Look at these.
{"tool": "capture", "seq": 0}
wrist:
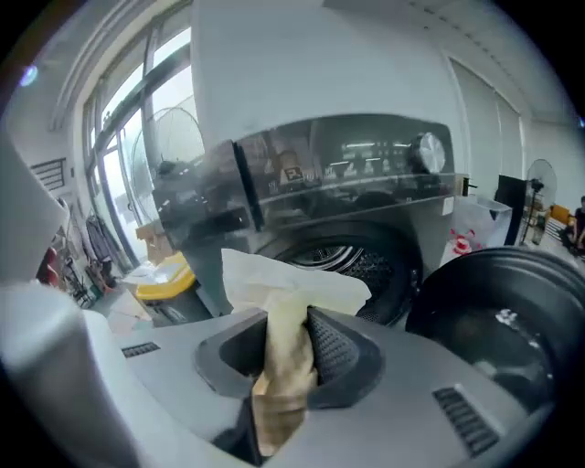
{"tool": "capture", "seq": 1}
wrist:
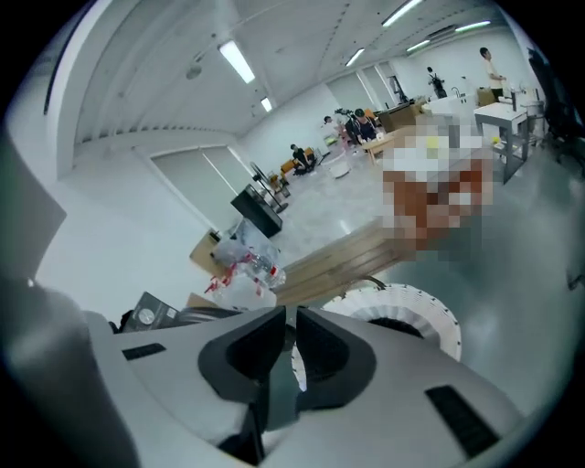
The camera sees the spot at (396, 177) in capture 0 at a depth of 6.4 in.
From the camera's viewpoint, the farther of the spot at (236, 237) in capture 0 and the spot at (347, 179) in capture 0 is the spot at (236, 237) in capture 0.
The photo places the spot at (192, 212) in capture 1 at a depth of 66.6 in.
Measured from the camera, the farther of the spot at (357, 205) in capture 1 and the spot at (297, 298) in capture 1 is the spot at (357, 205) in capture 1.
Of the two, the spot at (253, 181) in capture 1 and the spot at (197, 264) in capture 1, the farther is the spot at (253, 181) in capture 1.
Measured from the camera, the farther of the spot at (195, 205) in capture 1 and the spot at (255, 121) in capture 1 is the spot at (255, 121) in capture 1.
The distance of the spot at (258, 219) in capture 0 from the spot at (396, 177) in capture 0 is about 8.3 in.
